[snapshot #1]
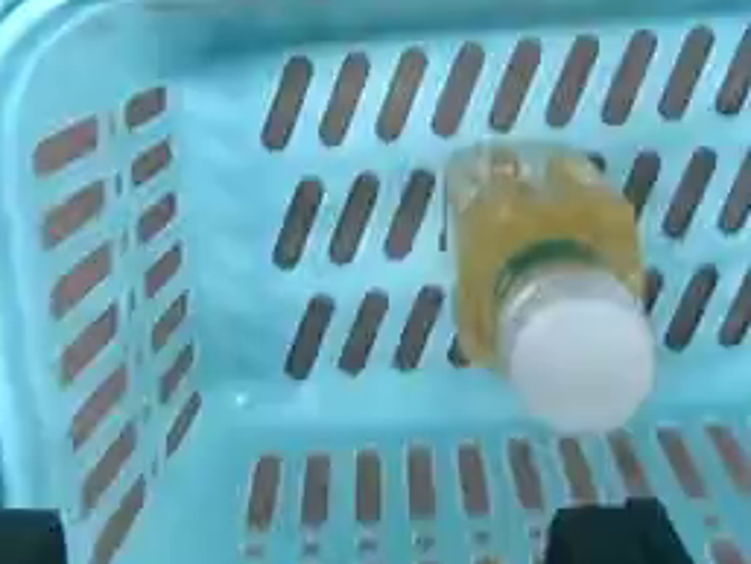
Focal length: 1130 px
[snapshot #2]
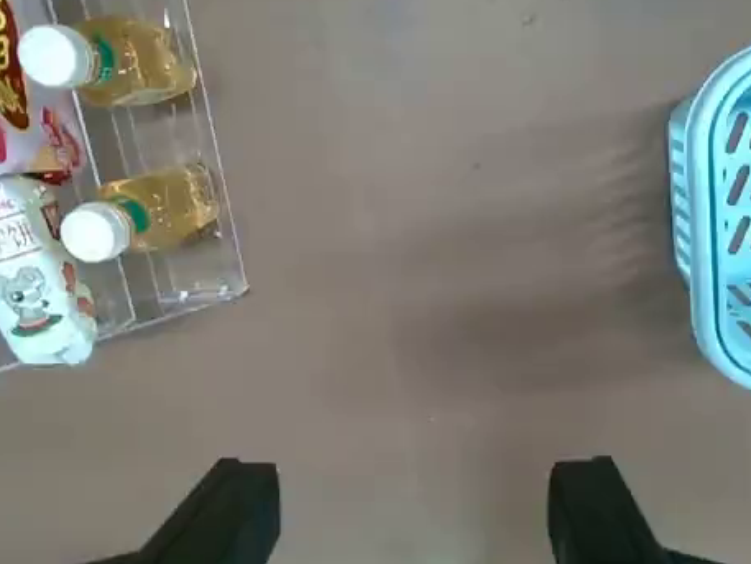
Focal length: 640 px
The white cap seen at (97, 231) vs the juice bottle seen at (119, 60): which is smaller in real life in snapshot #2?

The white cap

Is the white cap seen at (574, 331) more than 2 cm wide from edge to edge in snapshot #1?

Yes

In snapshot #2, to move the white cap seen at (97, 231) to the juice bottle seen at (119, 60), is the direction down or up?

Up

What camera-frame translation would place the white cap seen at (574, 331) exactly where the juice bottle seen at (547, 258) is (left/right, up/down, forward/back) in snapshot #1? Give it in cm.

0.3 cm left, 1.6 cm up, 2.9 cm forward

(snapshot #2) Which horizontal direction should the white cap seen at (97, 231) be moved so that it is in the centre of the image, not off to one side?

Right

